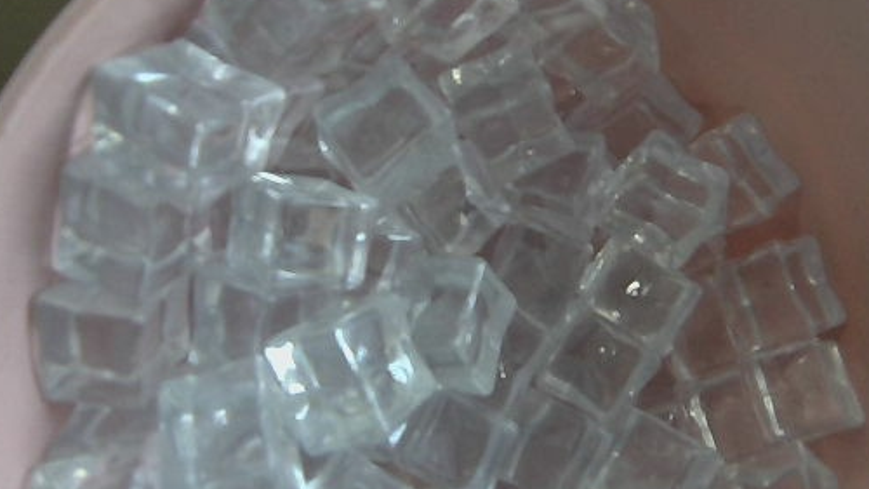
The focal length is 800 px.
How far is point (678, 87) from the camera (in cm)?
21.4
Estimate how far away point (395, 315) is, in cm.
17.2
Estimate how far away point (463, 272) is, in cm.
18.3
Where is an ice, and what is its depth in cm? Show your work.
Position in the image: (185, 115)
Edge pixels: (92, 80), (263, 162)
Apparent size = √((263 − 92)² + (162 − 80)²) = 190 px
Physical size ≈ 3.4 cm
Depth = focal length × physical size / apparent size = 800 × 3.4 / 190 = 14.3 cm
